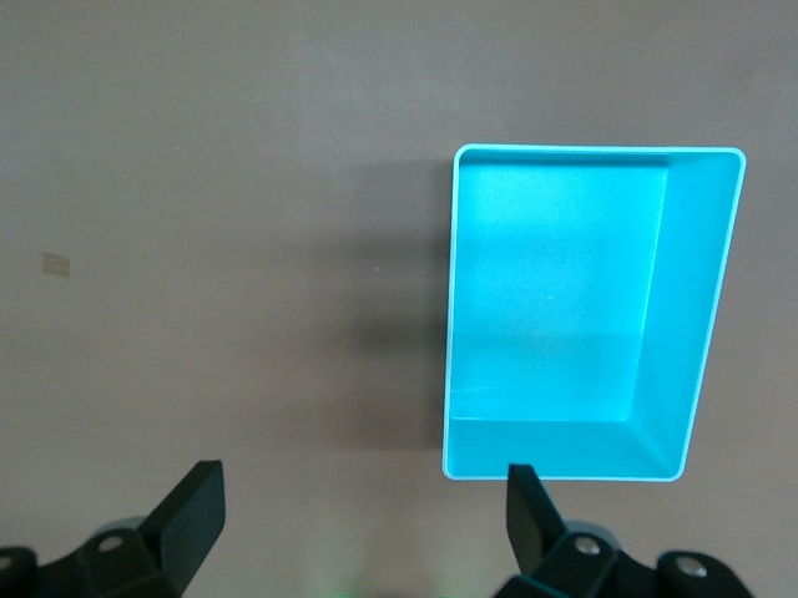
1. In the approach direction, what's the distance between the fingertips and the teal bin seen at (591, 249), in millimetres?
The teal bin seen at (591, 249): 361 mm.
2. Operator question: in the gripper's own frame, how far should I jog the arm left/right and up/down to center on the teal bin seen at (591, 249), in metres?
The gripper should go 0.218 m right and 0.073 m up.
